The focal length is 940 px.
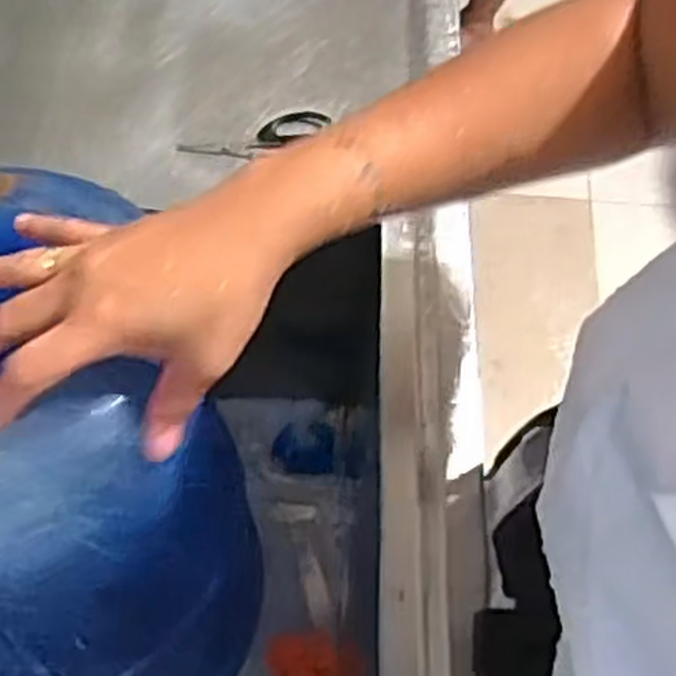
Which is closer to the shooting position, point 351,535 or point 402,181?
point 402,181

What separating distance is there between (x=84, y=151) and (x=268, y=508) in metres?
0.389

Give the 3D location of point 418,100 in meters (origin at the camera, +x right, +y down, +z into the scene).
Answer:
(0.037, -0.110, 0.430)

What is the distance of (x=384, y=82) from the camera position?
27.38 inches

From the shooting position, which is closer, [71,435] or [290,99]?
[71,435]

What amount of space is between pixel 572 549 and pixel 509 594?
0.138 metres

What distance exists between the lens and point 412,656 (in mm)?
613

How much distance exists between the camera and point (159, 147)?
0.664 metres

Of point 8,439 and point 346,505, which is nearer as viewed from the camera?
point 8,439

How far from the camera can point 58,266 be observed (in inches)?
16.82

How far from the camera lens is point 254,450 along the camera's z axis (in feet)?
3.037

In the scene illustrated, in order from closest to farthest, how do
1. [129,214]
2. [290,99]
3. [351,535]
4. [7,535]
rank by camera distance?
[7,535], [129,214], [290,99], [351,535]

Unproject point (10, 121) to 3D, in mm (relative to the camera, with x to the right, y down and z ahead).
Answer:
(-252, -166, 696)

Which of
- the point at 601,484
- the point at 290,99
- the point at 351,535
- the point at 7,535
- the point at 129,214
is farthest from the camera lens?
the point at 351,535

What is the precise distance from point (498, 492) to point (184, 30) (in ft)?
1.334

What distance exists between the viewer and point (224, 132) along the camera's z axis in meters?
0.663

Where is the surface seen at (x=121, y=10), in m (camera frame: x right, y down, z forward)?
(-0.169, -0.256, 0.707)

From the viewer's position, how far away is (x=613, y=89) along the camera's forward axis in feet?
1.416

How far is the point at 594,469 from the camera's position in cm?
31.0

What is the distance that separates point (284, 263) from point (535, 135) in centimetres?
12.9

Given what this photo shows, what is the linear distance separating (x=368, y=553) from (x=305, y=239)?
21.87 inches

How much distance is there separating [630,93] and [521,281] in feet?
3.965

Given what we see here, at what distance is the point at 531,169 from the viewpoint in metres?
0.451
